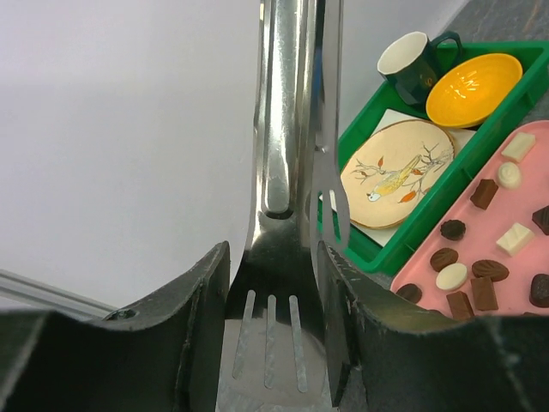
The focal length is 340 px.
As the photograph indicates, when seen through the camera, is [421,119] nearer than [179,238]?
Yes

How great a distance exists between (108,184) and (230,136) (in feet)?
0.76

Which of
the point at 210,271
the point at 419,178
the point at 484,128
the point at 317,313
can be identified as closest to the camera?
the point at 210,271

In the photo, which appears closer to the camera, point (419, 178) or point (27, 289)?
point (419, 178)

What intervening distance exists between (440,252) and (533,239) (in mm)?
99

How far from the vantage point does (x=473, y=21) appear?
2.039 feet

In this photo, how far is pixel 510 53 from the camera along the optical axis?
1.506ft

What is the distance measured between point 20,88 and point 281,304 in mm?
562

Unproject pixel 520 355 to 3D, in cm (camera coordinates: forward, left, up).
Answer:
(3.1, -2.2, -1.4)

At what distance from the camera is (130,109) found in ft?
1.81

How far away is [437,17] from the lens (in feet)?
2.23

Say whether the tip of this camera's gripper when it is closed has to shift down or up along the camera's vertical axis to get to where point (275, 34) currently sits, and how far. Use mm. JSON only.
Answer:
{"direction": "up", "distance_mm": 77}

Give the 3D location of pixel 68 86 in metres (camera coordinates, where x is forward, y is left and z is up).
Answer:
(0.505, 0.321, 0.184)

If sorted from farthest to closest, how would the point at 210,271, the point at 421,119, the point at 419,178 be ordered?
the point at 421,119, the point at 419,178, the point at 210,271

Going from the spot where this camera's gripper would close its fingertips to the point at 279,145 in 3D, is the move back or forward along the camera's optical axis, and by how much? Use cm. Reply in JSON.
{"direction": "back", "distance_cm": 3.1}

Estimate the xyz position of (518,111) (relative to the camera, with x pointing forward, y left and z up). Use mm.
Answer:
(438, -315, 127)

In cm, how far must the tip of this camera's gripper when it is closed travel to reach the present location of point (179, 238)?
57.2

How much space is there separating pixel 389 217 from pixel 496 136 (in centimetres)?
17.5

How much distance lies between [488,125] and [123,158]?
0.56m

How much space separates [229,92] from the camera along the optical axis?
1.958ft

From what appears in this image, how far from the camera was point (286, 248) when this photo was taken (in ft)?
0.41

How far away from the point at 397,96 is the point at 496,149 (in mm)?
218

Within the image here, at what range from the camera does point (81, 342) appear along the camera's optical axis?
0.03 m

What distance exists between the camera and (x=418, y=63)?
1.659 feet

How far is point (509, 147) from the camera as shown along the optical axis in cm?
43.1

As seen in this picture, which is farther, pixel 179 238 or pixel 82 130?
pixel 179 238

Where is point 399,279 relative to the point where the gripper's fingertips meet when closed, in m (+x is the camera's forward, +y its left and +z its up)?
(0.308, -0.164, -0.079)
